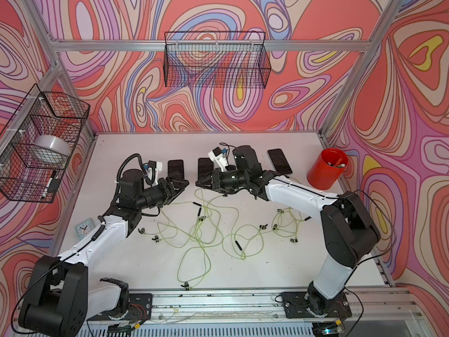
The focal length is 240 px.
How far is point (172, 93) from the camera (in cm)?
110.0
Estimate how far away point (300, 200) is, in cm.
56.3
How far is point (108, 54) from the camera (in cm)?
95.6
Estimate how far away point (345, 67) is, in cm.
99.2
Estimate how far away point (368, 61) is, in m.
0.945
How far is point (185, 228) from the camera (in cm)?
90.5
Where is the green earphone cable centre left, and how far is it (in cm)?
(191, 285), 79.6 cm
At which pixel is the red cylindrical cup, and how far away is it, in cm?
(331, 163), 101.3 cm
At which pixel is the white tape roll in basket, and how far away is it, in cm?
(54, 143), 75.3 cm
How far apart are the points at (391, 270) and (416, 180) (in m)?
0.346
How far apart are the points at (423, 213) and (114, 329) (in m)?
0.978
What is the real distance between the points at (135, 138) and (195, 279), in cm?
73.7
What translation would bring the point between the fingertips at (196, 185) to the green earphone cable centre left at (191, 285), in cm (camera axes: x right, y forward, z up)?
-1.7, -3.7, -32.3
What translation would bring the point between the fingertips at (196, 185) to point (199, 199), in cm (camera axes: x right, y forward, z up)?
1.1, 14.3, -7.3
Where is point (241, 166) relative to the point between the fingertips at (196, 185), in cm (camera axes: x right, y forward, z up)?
13.2, -10.6, 7.0
